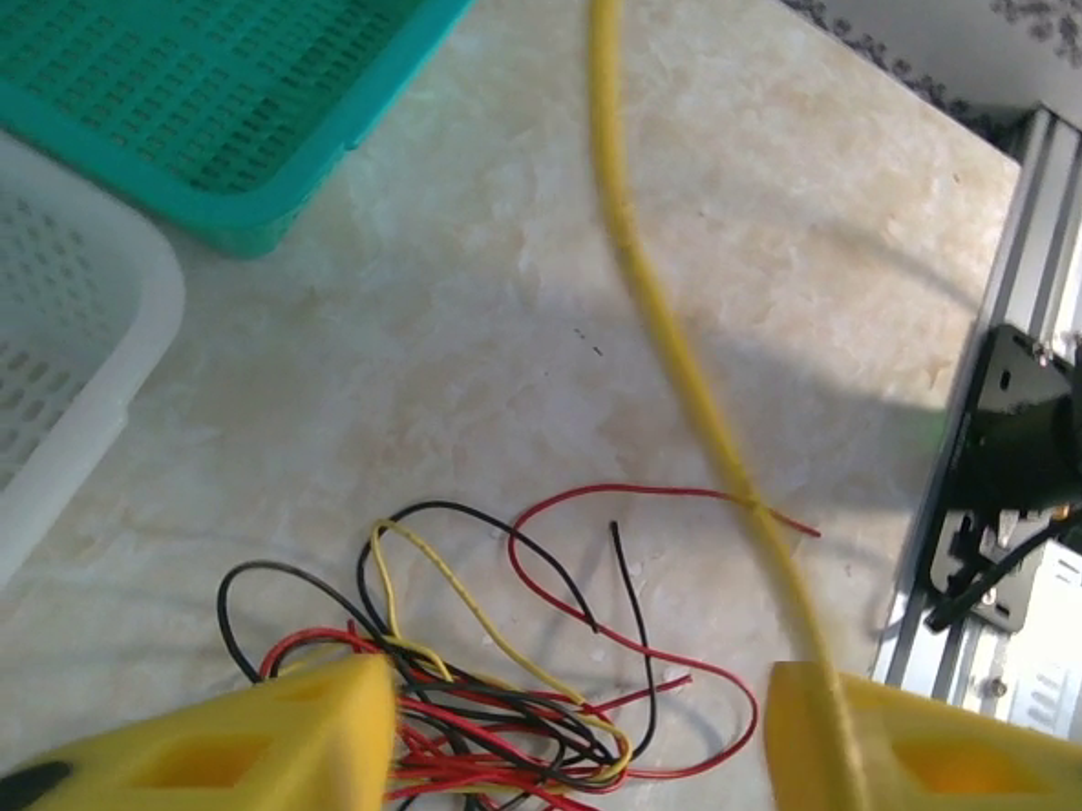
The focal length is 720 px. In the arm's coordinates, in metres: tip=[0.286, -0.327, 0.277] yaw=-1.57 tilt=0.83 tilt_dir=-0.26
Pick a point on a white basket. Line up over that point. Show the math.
White basket: at (92, 280)
Spot straight below the gripper: (421, 685)
Gap right in the picture ≈ -0.144 m
Gap up in the picture ≈ 0.148 m
Picture right, in the arm's axes = (cos(yaw), sin(yaw)) = (cos(-1.57), sin(-1.57)) = (0.001, -1.000)
Picture up, in the arm's axes = (-sin(yaw), cos(yaw)) = (1.000, 0.001)
Move = gap right × picture right + gap up × picture up = -0.144 × (0.001, -1.000) + 0.148 × (1.000, 0.001) = (0.148, 0.144) m
Target = tip + move = (0.286, -0.327) + (0.148, 0.144) = (0.434, -0.183) m
Length of the move = √(0.148² + 0.144²) = 0.206 m
Lined up before moving (within 0.02 m)? 0.206 ≥ 0.02, so no
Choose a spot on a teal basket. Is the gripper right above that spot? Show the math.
Teal basket: at (209, 103)
Spot straight below the gripper: (421, 685)
Gap right in the picture ≈ -0.134 m
Gap up in the picture ≈ 0.288 m
Picture right, in the arm's axes = (cos(yaw), sin(yaw)) = (cos(-1.57), sin(-1.57)) = (0.001, -1.000)
Picture up, in the arm's axes = (-sin(yaw), cos(yaw)) = (1.000, 0.001)
Move = gap right × picture right + gap up × picture up = -0.134 × (0.001, -1.000) + 0.288 × (1.000, 0.001) = (0.288, 0.134) m
Target = tip + move = (0.286, -0.327) + (0.288, 0.134) = (0.574, -0.193) m
Length of the move = √(0.288² + 0.134²) = 0.318 m
Lined up (within 0.02 m)? 0.318 ≥ 0.02, so no
